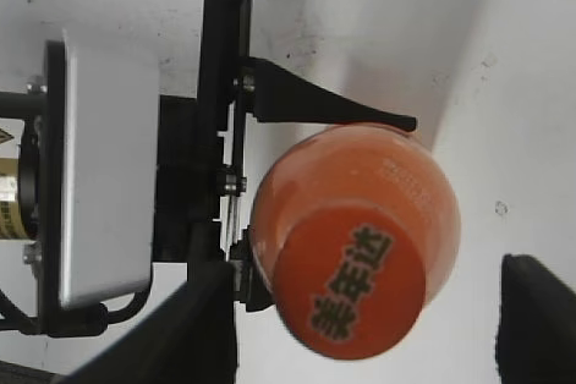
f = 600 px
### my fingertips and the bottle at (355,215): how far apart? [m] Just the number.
0.024

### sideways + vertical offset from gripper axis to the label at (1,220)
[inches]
4.8 to the left / 0.9 down

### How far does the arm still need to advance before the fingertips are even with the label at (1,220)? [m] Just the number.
0.085

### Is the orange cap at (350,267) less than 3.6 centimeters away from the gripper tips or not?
yes

